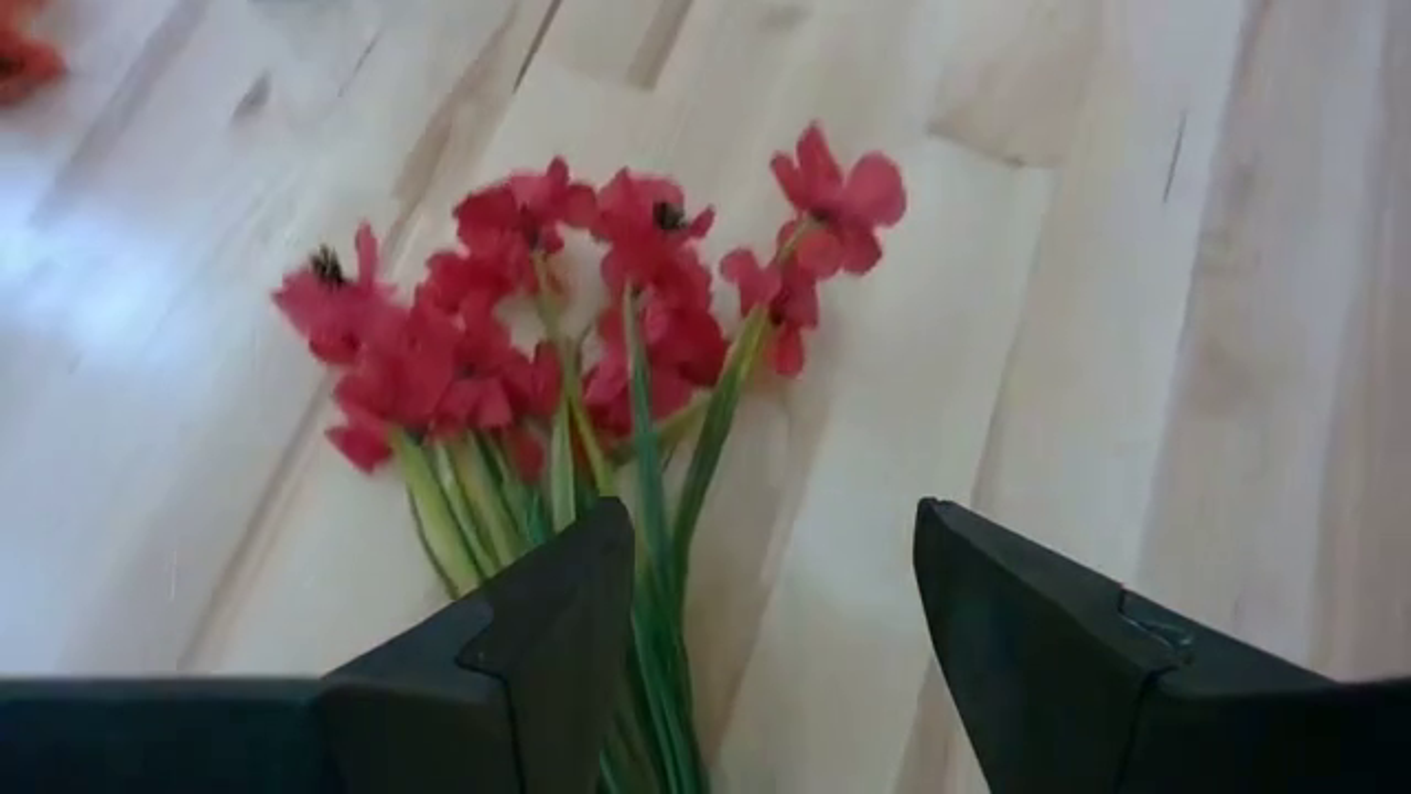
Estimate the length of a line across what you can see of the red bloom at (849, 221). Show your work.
True span: about 3.0 cm
Endpoints: (830, 150), (864, 273)
Apparent span = sqrt((864 - 830)^2 + (273 - 150)^2) = 128 px
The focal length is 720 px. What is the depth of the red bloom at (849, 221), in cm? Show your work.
Depth = focal length * true span / apparent span = 720 * 3.0 / 128 = 16.9 cm
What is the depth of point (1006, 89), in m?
0.233
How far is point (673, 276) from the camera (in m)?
0.185
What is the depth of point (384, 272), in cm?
21.9
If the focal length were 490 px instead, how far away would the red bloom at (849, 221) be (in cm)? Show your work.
Depth = focal length * true span / apparent span = 490 * 3.0 / 128 = 11.5 cm
